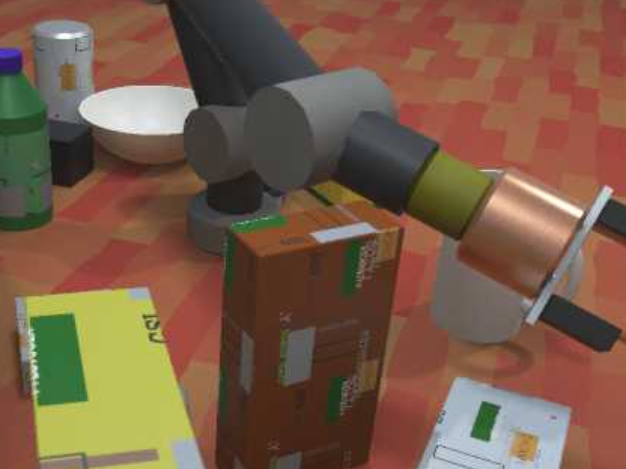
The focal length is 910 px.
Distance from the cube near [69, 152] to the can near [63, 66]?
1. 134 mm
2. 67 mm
1.
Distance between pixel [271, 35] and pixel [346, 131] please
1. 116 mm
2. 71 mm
1.
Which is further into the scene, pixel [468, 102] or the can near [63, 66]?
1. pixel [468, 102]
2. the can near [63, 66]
1.
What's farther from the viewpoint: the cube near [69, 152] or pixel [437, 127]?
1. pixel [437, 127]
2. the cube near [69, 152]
1.
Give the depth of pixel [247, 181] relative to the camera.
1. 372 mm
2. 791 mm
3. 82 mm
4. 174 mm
2.
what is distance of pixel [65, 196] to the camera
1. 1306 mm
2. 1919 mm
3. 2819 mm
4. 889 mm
4.
